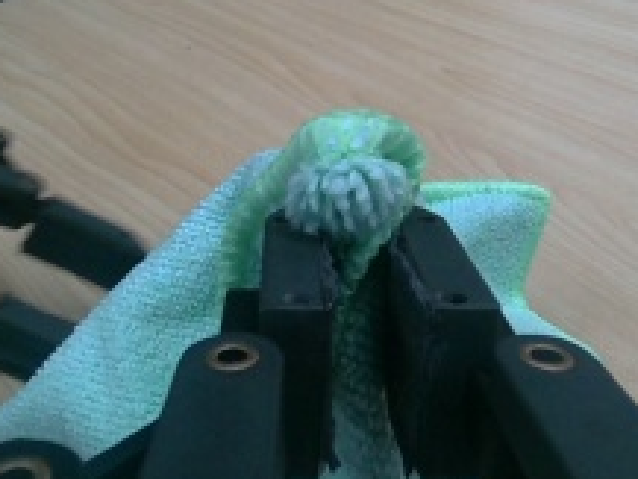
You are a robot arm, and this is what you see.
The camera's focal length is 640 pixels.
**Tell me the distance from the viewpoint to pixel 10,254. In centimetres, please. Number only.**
27.8

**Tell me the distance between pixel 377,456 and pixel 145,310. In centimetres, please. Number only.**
6.2

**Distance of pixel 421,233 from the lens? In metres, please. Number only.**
0.098

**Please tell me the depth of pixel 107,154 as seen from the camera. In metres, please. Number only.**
0.327

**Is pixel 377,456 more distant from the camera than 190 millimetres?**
no

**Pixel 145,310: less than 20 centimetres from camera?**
yes

